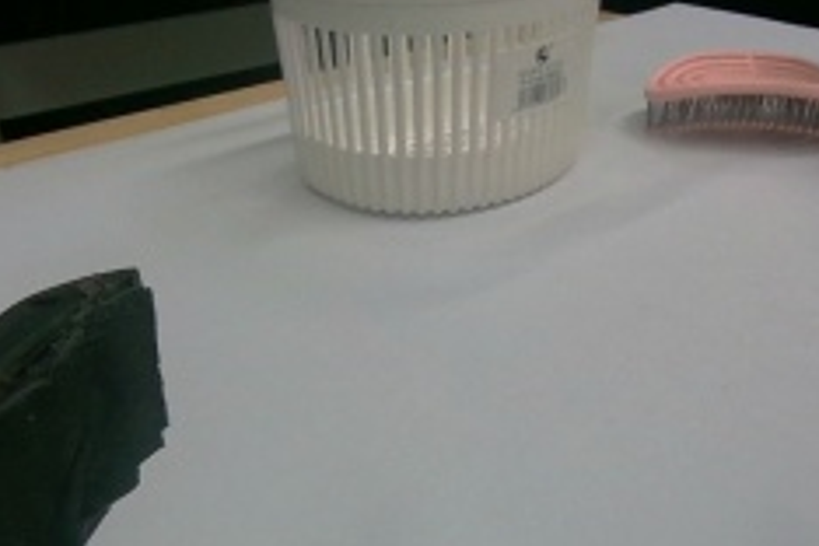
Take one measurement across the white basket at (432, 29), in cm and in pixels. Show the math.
Actual span ≈ 13.9 cm
Edge pixels: (278, 33), (593, 33)
Apparent span = 593 - 278 = 315 px
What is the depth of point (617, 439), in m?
0.22
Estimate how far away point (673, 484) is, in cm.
20.7
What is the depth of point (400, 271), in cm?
30.7
